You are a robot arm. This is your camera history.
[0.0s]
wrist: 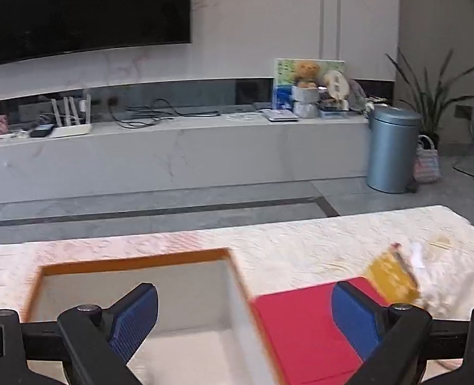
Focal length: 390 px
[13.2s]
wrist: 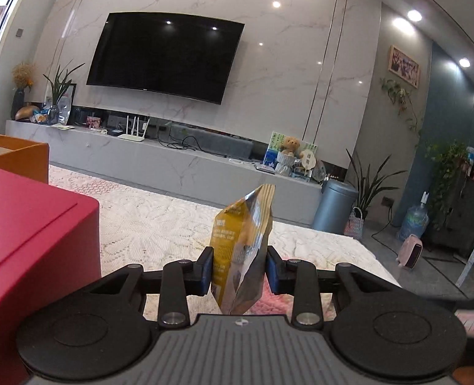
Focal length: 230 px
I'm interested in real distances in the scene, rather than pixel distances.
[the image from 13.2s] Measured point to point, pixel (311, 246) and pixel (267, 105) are 148 centimeters apart.
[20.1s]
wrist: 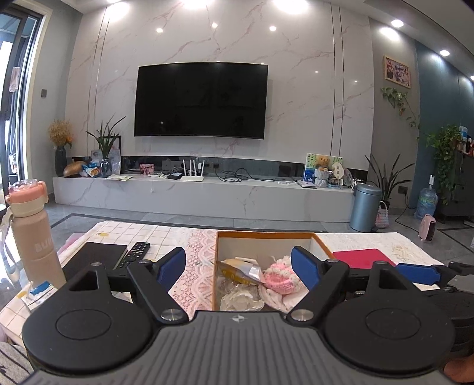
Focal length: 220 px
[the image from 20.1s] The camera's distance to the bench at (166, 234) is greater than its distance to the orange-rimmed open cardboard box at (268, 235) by 20 centimeters.
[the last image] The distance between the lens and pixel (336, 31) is 159 centimeters.
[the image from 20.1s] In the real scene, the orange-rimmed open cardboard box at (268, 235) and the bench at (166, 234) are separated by 34 centimeters, point to point.
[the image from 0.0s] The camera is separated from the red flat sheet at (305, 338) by 28 centimeters.
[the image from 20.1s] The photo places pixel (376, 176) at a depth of 201 centimeters.
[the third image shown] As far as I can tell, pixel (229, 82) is 168 centimeters from the camera.
